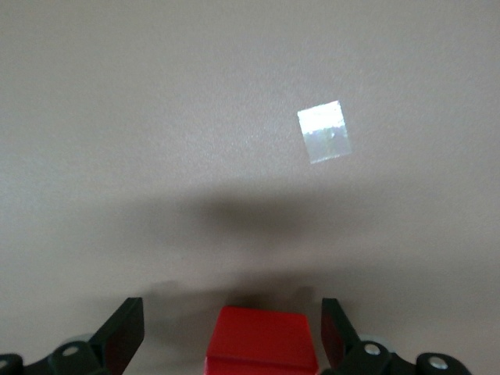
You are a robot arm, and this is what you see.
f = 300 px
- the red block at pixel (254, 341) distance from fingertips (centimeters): 2.7
